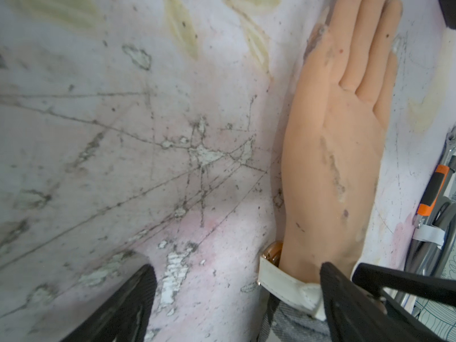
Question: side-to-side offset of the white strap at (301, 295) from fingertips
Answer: 3.5 centimetres to the right

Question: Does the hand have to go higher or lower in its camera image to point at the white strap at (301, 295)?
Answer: Down

